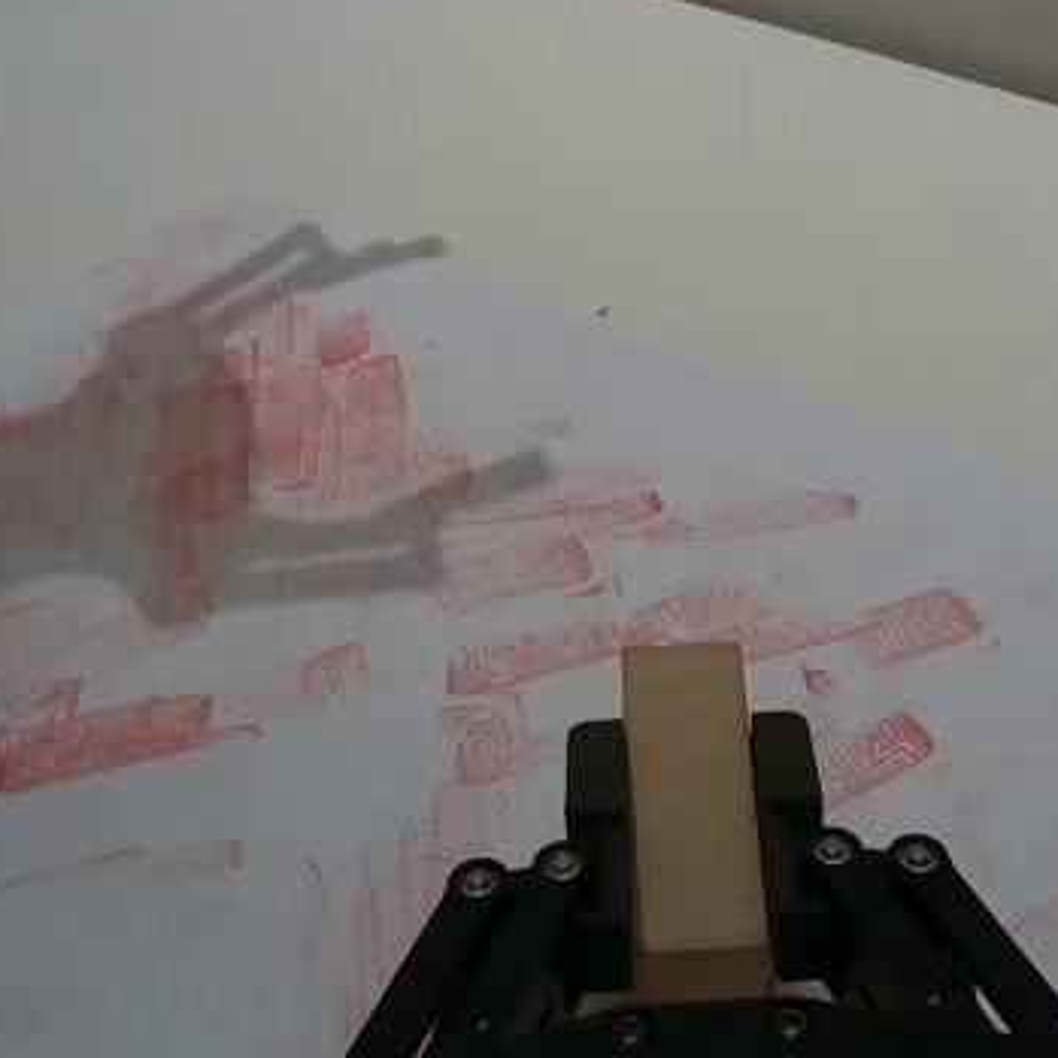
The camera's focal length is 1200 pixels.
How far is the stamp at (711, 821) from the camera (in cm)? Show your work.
Actual size ≈ 1.7 cm
Edge pixels: (630, 825), (760, 819)
Apparent size = √((760 - 630)² + (825 - 819)²) = 130 px
Distance = focal length · actual size / apparent size = 1200 · 1.7 / 130 = 15.7 cm
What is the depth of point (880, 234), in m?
0.285
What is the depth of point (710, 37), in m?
0.346
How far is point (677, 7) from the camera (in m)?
0.359
